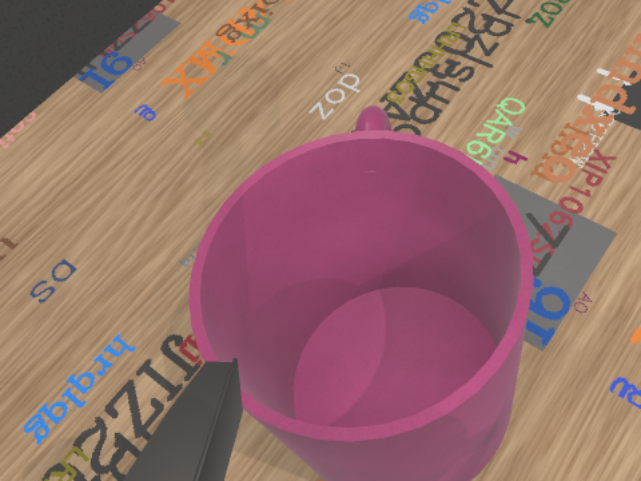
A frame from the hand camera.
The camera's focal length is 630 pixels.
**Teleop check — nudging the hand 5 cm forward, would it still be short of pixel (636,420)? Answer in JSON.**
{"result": true}

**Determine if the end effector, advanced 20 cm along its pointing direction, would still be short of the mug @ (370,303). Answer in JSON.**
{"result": false}

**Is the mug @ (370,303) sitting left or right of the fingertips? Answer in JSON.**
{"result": "left"}

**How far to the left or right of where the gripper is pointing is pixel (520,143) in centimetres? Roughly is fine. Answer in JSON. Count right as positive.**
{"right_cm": 4}

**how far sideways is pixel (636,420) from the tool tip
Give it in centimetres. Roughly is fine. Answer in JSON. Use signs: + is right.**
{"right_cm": 7}

